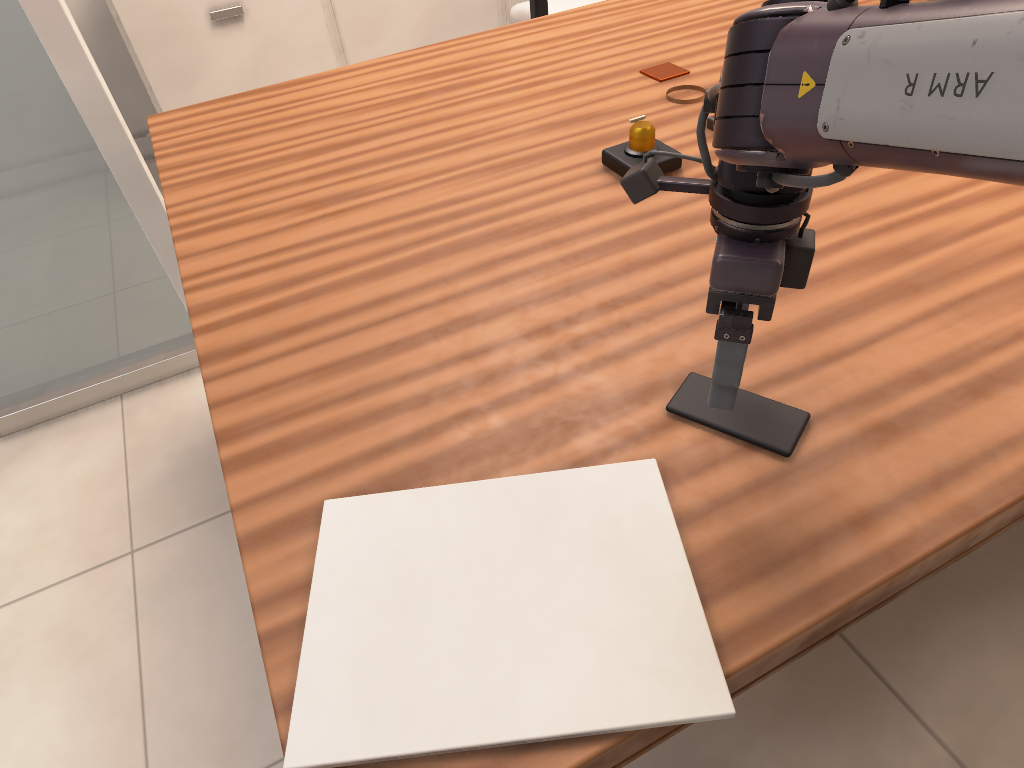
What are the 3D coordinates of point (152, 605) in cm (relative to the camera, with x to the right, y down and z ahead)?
(-75.8, 46.7, 139.2)

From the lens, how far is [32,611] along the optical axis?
4.625 feet

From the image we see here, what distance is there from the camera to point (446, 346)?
0.745 meters

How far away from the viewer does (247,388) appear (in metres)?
0.726

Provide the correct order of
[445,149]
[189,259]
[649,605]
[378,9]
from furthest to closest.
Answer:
[378,9], [445,149], [189,259], [649,605]

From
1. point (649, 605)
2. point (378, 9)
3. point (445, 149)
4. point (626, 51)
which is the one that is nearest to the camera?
point (649, 605)

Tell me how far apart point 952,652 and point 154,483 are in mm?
1749

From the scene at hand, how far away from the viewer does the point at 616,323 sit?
0.745 m

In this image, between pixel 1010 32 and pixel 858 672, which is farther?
pixel 858 672

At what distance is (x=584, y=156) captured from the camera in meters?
1.058

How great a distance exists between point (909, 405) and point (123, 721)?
1384 millimetres

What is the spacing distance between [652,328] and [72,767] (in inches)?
50.04

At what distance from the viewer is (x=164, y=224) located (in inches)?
66.51

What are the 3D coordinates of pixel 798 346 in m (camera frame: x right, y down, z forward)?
(0.299, -0.039, 0.689)

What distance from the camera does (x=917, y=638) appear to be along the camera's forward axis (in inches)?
46.88

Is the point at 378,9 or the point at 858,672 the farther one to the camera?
the point at 378,9

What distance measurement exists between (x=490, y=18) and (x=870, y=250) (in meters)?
2.610

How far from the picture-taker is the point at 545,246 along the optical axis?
34.49 inches

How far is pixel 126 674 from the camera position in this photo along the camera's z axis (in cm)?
128.7

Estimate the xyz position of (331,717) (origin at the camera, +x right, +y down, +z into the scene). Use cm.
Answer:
(-12.4, 22.9, 45.4)

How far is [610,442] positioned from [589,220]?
40.7 cm

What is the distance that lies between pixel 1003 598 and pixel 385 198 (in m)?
1.321

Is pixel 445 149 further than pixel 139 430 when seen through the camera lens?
No
